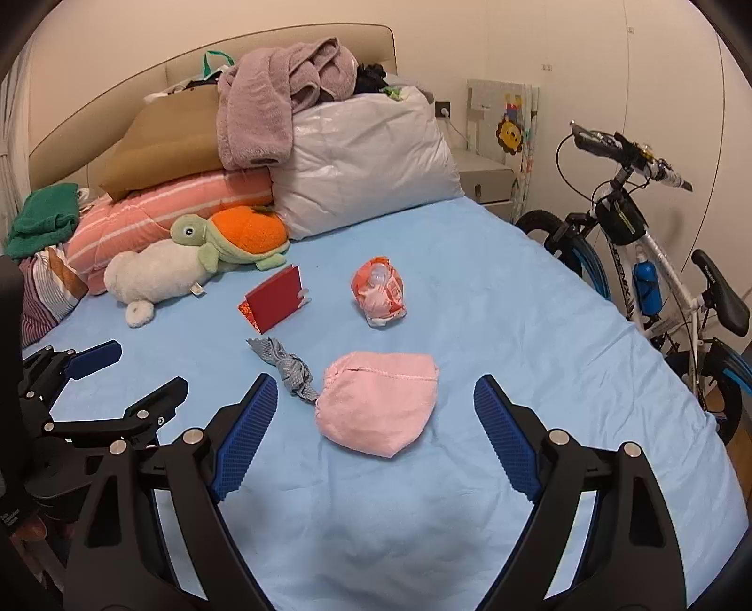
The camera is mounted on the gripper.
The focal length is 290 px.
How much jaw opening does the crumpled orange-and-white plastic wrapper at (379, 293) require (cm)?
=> I'd estimate 7.1 cm.
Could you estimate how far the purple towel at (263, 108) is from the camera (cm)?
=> It's about 45.7 cm away.
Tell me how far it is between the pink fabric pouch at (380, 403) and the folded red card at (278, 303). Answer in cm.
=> Straight line: 22.9 cm.
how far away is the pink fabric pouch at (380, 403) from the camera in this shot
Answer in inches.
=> It's about 10.4 in away.
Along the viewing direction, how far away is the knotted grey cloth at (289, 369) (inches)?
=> The depth is 13.2 in.
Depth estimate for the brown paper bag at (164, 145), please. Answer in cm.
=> It's 44.6 cm away.
